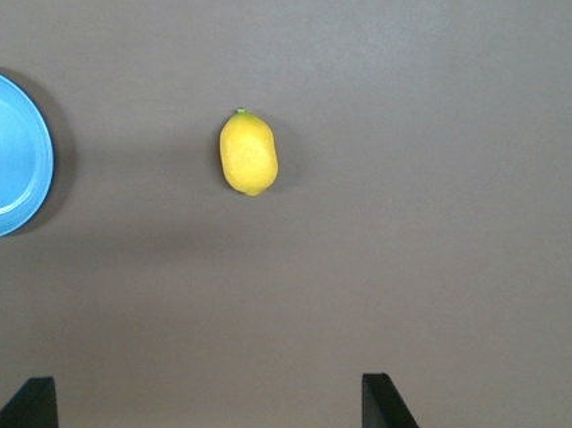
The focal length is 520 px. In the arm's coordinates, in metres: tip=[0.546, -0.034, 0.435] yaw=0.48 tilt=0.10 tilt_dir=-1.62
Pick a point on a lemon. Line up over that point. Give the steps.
Lemon: pixel (250, 154)
Spot straight below the gripper: (248, 177)
Offset right in the image ≈ 0.002 m
Offset up in the image ≈ 0.024 m
Image right, in the arm's axes = (cos(yaw), sin(yaw)) = (cos(0.48), sin(0.48)) = (0.887, 0.462)
Image up, in the arm's axes = (-sin(yaw), cos(yaw)) = (-0.462, 0.887)
Move = offset right × image right + offset up × image up = 0.002 × (0.887, 0.462) + 0.024 × (-0.462, 0.887) = (-0.009, 0.022) m
Goal = tip + move = (0.546, -0.034) + (-0.009, 0.022) = (0.537, -0.012) m
Distance to move = √((-0.009)² + 0.022²) = 0.024 m
Lined up to begin with (within 0.02 m)? 0.024 ≥ 0.02, so no
